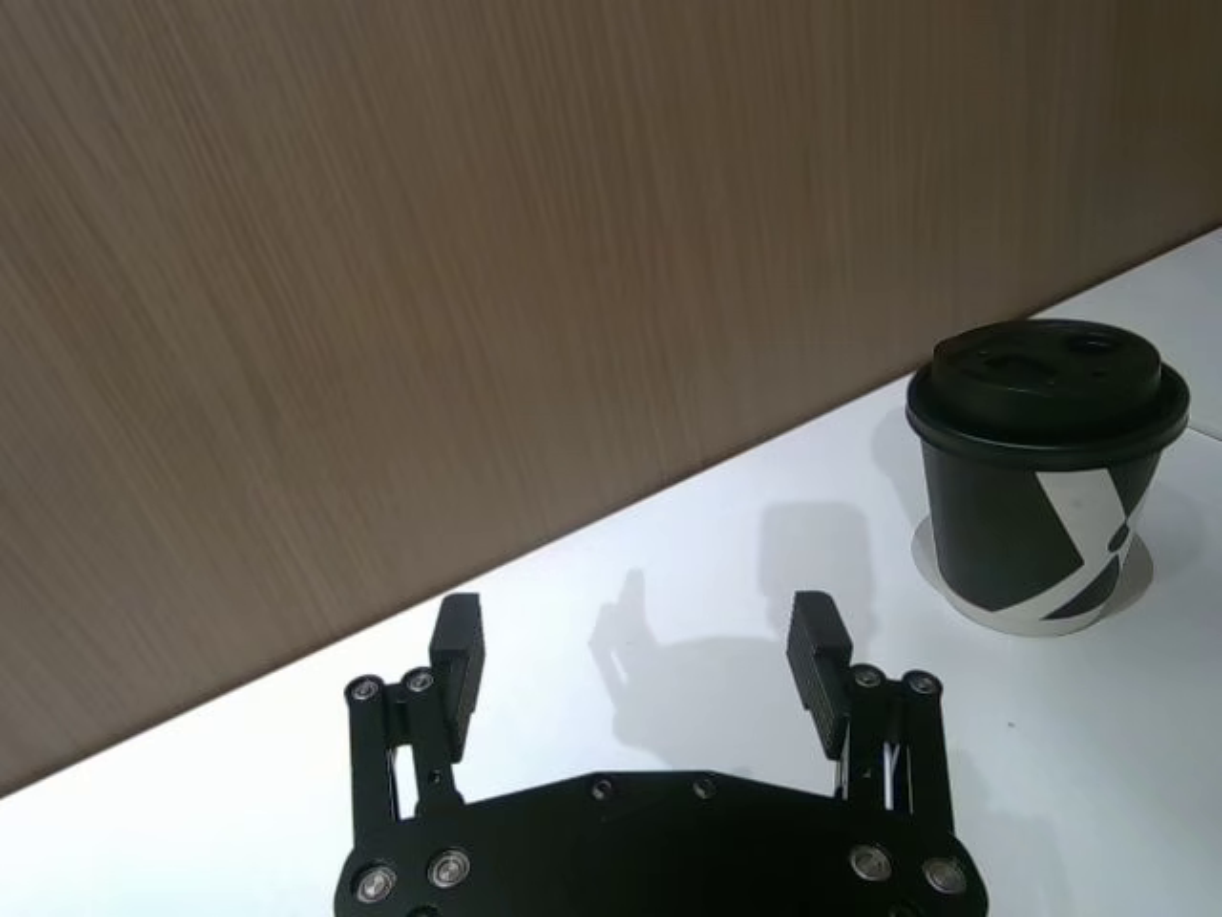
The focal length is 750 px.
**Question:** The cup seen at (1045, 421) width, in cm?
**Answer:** Roughly 8.3 cm.

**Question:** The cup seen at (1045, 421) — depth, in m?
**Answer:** Roughly 0.242 m.

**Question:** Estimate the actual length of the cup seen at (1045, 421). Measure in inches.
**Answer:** Roughly 4.8 in.

